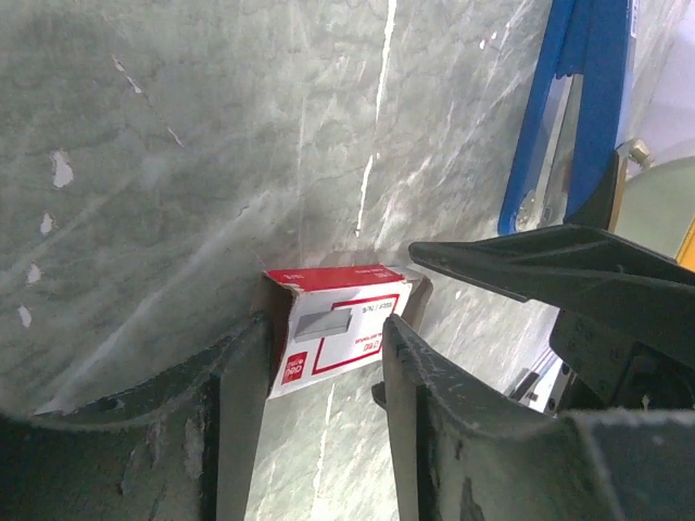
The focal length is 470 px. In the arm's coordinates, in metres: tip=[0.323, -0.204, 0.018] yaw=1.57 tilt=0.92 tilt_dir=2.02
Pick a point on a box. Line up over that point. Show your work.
Box: pixel (340, 326)
Spot straight below the gripper: (319, 316)
Offset right in the picture ≈ 0.010 m
Offset up in the picture ≈ -0.010 m
Picture right, in the arm's axes = (cos(yaw), sin(yaw)) = (cos(1.57), sin(1.57)) = (0.001, 1.000)
Picture up, in the arm's axes = (-sin(yaw), cos(yaw)) = (-1.000, 0.001)
Move = offset right × picture right + offset up × picture up = 0.010 × (0.001, 1.000) + (-0.010) × (-1.000, 0.001) = (0.010, 0.010) m
New position = tip + move = (0.323, -0.204) + (0.010, 0.010) = (0.333, -0.194) m
Distance to move = √(0.010² + 0.010²) = 0.014 m
Already lined up (within 0.02 m)? 0.014 < 0.02, so yes
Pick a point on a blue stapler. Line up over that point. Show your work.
Blue stapler: pixel (579, 109)
Spot straight below the gripper: (319, 316)
Offset right in the picture ≈ 0.194 m
Offset up in the picture ≈ 0.036 m
Picture right, in the arm's axes = (cos(yaw), sin(yaw)) = (cos(1.57), sin(1.57)) = (0.001, 1.000)
Picture up, in the arm's axes = (-sin(yaw), cos(yaw)) = (-1.000, 0.001)
Move = offset right × picture right + offset up × picture up = 0.194 × (0.001, 1.000) + 0.036 × (-1.000, 0.001) = (-0.036, 0.194) m
New position = tip + move = (0.323, -0.204) + (-0.036, 0.194) = (0.287, -0.010) m
Distance to move = √((-0.036)² + 0.194²) = 0.197 m
Already lined up (within 0.02 m)? 0.197 ≥ 0.02, so no
